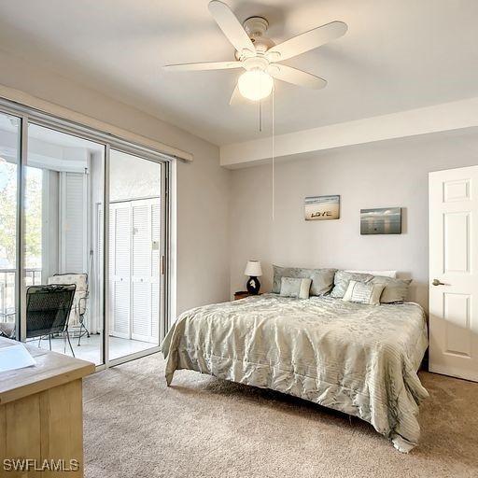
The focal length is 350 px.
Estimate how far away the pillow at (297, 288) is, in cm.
397.5
